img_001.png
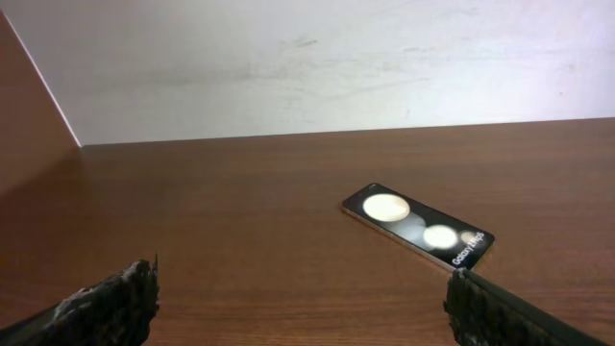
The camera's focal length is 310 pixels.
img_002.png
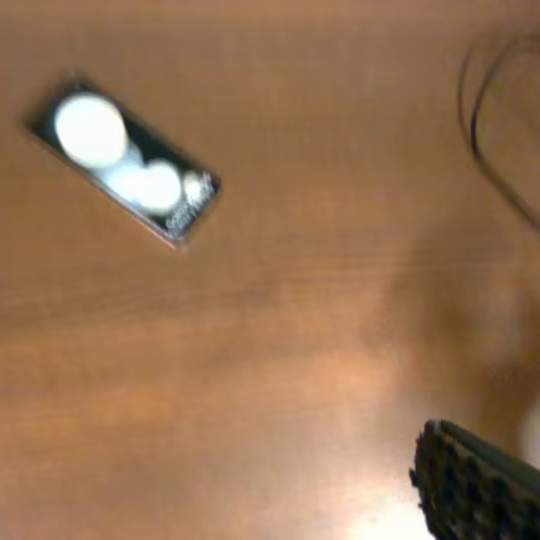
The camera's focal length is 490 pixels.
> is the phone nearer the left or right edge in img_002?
left
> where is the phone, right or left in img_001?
right
